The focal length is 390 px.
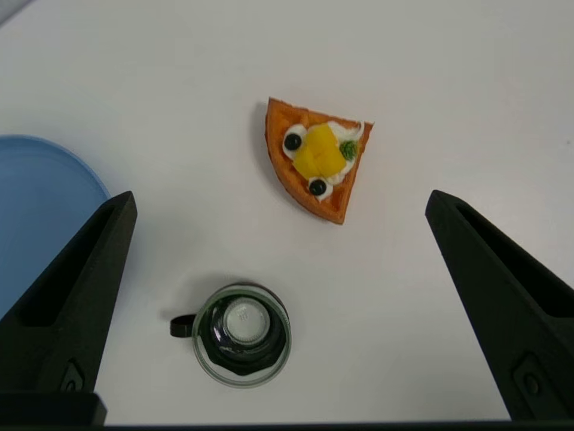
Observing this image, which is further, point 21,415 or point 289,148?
point 289,148

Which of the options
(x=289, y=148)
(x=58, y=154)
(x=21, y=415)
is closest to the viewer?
(x=21, y=415)

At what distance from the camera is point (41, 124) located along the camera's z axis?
34.9 cm

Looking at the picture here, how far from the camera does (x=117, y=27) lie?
1.146ft

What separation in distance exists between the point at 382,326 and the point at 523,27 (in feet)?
0.919

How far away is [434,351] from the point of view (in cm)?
33.8

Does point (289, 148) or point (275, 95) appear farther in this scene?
point (275, 95)

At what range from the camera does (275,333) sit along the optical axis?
31.0 centimetres

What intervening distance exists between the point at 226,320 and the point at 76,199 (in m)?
0.178

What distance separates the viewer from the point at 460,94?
342 mm

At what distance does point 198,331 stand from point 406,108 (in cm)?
25.5

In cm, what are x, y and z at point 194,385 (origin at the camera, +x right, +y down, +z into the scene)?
(-8.5, 15.5, 34.3)

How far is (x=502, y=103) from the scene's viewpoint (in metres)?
0.340

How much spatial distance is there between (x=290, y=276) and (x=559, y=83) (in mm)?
278

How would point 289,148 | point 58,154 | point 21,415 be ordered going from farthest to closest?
point 58,154, point 289,148, point 21,415

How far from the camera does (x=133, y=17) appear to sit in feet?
1.146

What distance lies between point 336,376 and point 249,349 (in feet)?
0.278

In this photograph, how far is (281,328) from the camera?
11.94 inches

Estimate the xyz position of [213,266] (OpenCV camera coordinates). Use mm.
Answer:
(-67, 46, 344)

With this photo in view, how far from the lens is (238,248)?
344 millimetres

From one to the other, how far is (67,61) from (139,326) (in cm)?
25.8

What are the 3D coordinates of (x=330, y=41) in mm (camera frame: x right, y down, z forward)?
(38, -154, 346)
